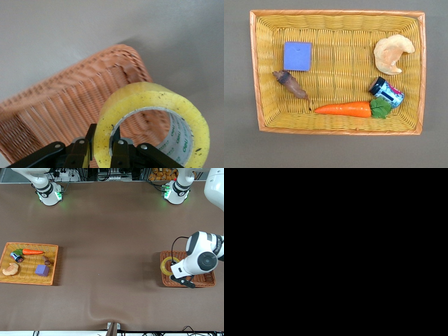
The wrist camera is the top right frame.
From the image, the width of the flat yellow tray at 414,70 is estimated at 39.2cm.
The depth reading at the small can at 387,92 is 55.9cm.
